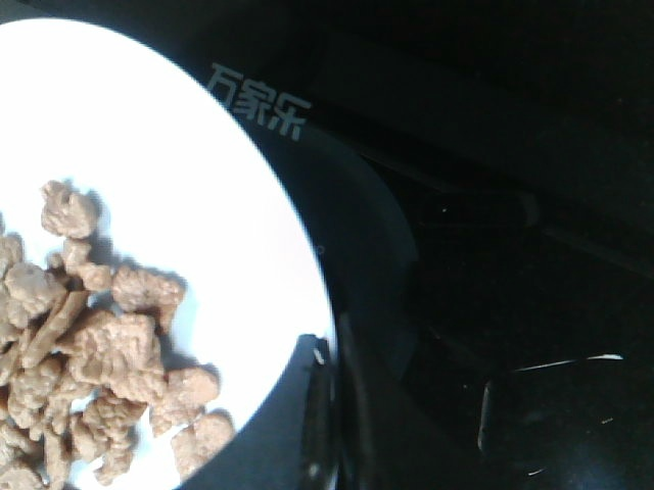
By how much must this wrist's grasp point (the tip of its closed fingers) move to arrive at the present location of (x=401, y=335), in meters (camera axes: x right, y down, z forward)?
(0.025, 0.005, 0.063)

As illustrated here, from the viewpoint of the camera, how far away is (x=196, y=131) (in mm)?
124

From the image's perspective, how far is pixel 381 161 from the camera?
178 millimetres

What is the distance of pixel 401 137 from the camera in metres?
0.176

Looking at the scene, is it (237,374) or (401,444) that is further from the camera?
(237,374)

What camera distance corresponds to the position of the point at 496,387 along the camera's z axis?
0.171 m

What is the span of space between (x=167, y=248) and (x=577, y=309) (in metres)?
0.129

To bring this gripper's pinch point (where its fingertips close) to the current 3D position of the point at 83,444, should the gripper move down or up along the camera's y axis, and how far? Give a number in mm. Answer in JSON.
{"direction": "down", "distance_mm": 27}

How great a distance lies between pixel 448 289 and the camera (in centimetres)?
17.5

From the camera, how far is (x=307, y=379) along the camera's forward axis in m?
0.091

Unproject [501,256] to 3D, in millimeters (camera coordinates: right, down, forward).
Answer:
(60, 8, 170)

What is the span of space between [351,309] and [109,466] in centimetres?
9.0

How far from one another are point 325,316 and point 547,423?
103mm

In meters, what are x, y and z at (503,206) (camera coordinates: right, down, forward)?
(0.060, -0.009, 0.169)

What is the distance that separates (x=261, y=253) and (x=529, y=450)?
117 millimetres

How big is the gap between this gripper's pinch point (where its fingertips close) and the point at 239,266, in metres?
0.036

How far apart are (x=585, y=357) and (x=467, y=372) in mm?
37

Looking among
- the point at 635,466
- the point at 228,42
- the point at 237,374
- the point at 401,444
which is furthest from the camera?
the point at 228,42

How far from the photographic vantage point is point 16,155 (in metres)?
0.159

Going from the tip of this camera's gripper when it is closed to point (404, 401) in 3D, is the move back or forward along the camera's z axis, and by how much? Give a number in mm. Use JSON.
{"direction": "back", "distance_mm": 34}

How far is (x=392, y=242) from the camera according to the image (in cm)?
17.9

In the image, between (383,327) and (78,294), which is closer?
(78,294)

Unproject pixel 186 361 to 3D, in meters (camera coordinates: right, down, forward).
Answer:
(-0.038, 0.036, 0.141)

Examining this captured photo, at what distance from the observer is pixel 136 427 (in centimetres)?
14.5

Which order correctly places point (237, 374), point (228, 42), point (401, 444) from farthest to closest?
point (228, 42), point (237, 374), point (401, 444)

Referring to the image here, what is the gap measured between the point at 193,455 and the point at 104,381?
0.032 m

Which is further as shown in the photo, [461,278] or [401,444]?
[461,278]
